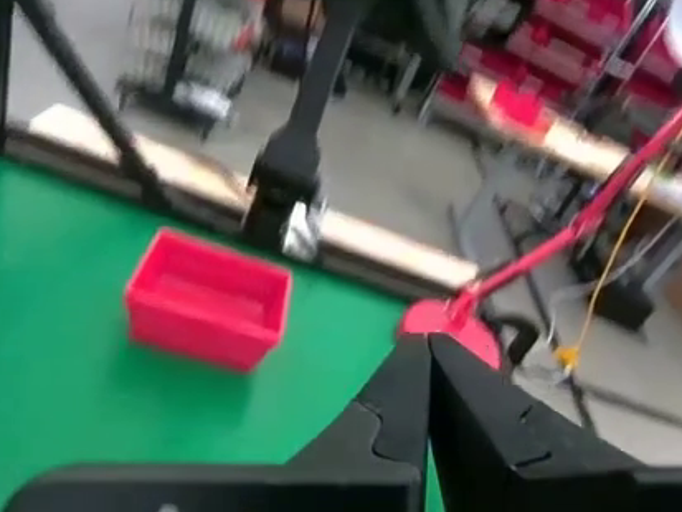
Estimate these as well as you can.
Operator: Which is nearer to us in this shot, pixel x=511, y=397 or pixel x=123, y=28?
Robot: Closer: pixel x=511, y=397
Operator: Which is nearer to us in this shot, pixel x=5, y=162 or pixel x=468, y=33?
Robot: Closer: pixel x=468, y=33
Operator: Which is nearer to us in this shot, pixel x=126, y=109 or pixel x=85, y=28?
Robot: Closer: pixel x=126, y=109
